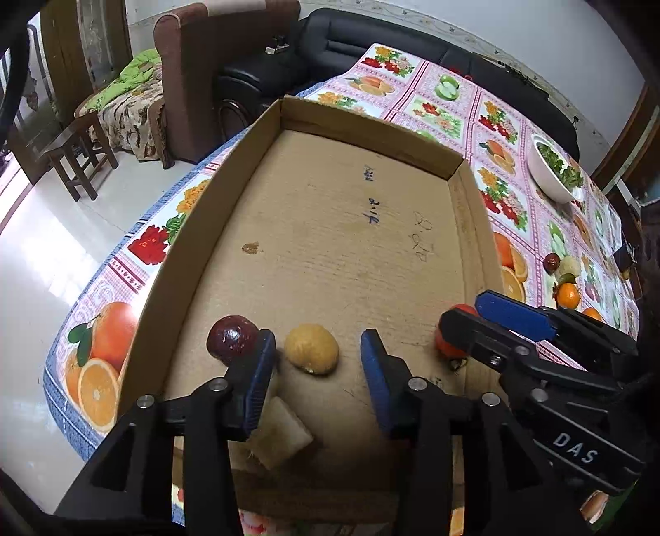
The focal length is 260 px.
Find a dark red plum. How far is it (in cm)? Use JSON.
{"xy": [232, 339], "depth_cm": 11.8}
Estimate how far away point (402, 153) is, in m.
0.239
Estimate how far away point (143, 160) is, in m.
1.274
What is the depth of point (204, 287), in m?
0.151
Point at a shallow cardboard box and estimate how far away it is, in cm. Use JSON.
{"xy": [231, 198], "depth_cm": 17.7}
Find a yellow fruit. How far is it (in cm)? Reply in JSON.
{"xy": [312, 349], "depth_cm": 12.1}
